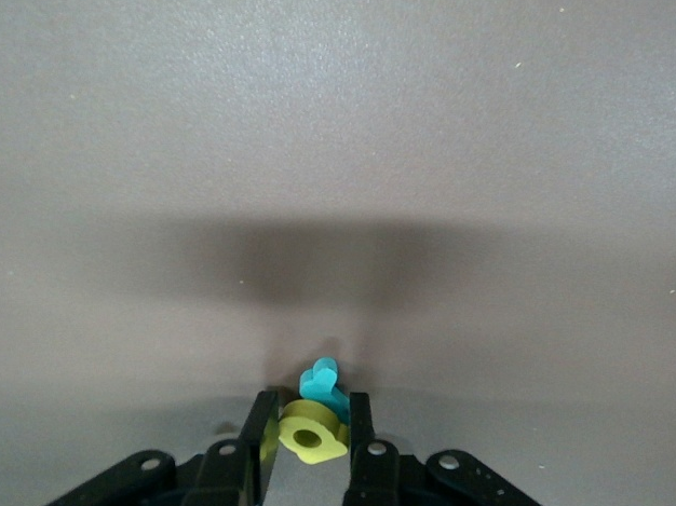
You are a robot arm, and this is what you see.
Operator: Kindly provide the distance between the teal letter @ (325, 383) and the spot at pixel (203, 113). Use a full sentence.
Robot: Between the teal letter @ (325, 383) and the spot at pixel (203, 113), the distance is 102 mm.
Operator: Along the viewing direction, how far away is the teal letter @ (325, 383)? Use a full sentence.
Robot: The distance from the camera to the teal letter @ (325, 383) is 151 mm.
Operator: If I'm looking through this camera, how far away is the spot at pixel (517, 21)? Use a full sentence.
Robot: In camera coordinates, the spot at pixel (517, 21) has a depth of 135 mm.
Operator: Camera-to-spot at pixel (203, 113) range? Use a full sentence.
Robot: The depth of the spot at pixel (203, 113) is 137 mm.
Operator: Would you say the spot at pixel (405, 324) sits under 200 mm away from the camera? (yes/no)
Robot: yes
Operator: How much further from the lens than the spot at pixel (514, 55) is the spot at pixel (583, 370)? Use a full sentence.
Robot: The depth of the spot at pixel (583, 370) minus the depth of the spot at pixel (514, 55) comes out to 29 mm.
